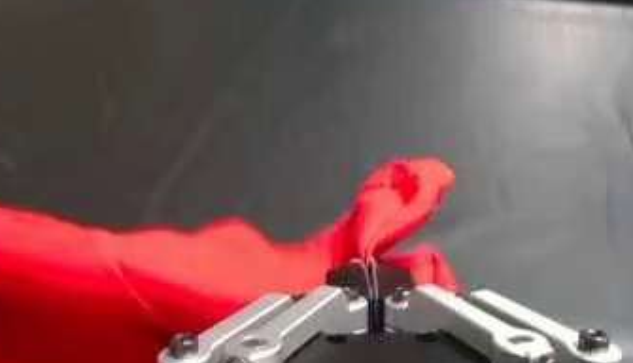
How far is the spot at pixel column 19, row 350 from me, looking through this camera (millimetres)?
~266 millimetres
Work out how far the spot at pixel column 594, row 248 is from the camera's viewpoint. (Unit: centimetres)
~31.4 centimetres
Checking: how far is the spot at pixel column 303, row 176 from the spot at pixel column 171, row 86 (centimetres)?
~14.1 centimetres
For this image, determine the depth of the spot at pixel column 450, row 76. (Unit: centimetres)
~43.8 centimetres
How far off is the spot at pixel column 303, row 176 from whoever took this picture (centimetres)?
~36.3 centimetres
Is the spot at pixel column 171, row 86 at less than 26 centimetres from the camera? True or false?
False
